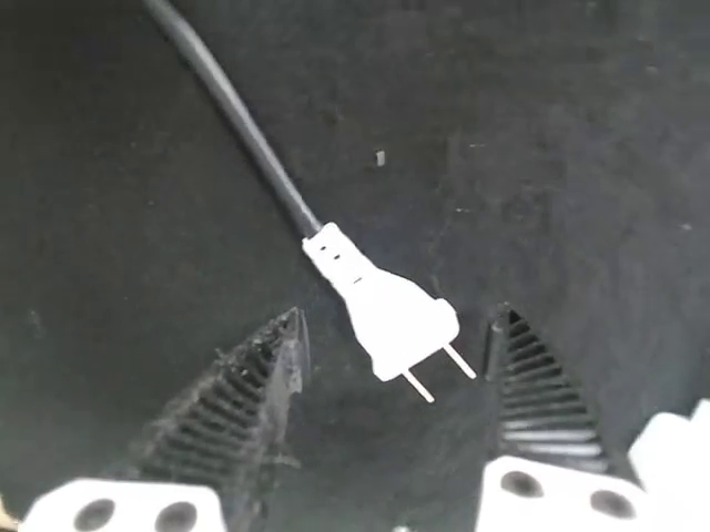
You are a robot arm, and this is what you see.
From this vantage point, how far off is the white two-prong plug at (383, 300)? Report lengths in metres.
The depth is 0.129 metres.
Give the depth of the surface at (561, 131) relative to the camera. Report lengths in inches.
4.6 inches or so.
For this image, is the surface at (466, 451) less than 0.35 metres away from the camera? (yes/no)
yes
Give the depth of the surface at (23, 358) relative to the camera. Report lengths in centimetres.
It's about 13.3 centimetres away.
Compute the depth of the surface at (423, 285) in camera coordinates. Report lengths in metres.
Approximately 0.130 metres.
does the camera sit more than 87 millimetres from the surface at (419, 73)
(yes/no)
yes
